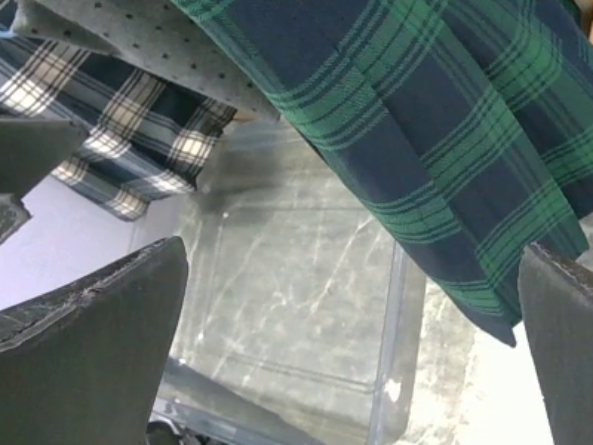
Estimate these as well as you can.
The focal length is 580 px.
Input: Which is nearer to the camera, would you say: point (353, 168) or point (283, 178)?
Output: Point (353, 168)
Input: how far away is point (150, 116) from the camera in this shot
Output: About 0.673 m
Input: Of the two, point (344, 125) and point (42, 212), which is closest to the camera?
Output: Point (344, 125)
Input: Range to point (325, 46)?
Output: About 0.251 m
Input: Point (243, 393) — depth?
Output: About 0.698 m
Input: What's the as-the-crow-flies distance from point (42, 212) to point (243, 393)?
Output: About 0.335 m
Input: Point (150, 116) to point (283, 178), how far?
Output: About 0.171 m
